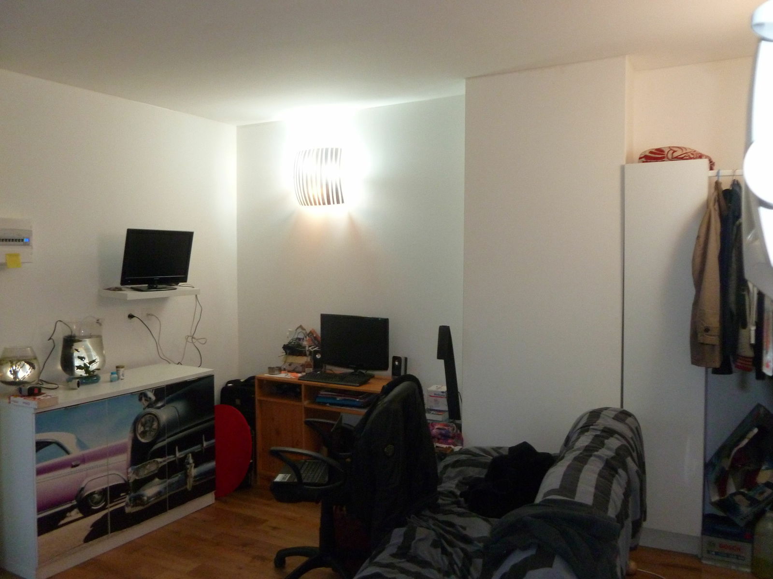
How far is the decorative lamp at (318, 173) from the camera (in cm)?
423.9
